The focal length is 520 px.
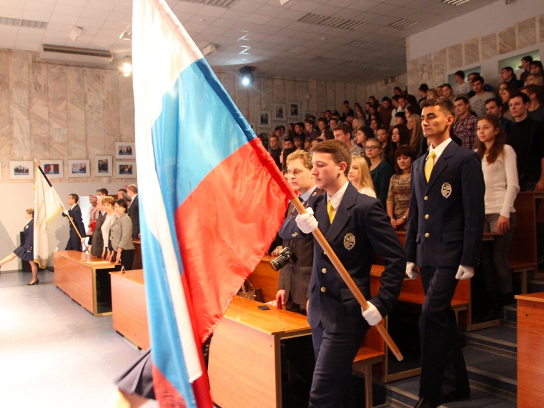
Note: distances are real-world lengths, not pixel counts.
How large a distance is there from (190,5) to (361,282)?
927 centimetres

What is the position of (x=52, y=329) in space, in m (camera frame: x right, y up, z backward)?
(-2.89, -1.65, -6.84)

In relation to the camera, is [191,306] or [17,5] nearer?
[191,306]

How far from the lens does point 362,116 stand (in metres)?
12.4

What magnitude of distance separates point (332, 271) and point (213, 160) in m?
0.87

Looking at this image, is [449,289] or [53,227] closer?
[449,289]

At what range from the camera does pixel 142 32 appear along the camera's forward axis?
2.14 meters

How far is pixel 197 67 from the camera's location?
2.08m

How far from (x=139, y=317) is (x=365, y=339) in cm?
277

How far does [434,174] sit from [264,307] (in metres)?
1.61

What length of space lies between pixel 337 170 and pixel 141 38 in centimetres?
114

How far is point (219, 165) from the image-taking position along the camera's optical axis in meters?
2.08

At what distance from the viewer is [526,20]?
10.3 meters

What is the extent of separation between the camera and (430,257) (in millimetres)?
3078

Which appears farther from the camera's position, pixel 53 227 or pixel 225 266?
pixel 53 227

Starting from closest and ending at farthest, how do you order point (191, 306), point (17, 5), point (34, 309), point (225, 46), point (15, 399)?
1. point (191, 306)
2. point (15, 399)
3. point (34, 309)
4. point (17, 5)
5. point (225, 46)

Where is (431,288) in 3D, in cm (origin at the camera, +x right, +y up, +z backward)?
(94, -50, -301)

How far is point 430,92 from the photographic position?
9.86 metres

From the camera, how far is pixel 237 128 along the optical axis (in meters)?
2.11

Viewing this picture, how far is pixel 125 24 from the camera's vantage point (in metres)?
11.8

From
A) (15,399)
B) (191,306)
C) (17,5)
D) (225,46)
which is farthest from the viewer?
(225,46)

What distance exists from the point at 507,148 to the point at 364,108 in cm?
1258

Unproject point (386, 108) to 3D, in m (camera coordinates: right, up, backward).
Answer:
(2.60, 2.17, -11.74)
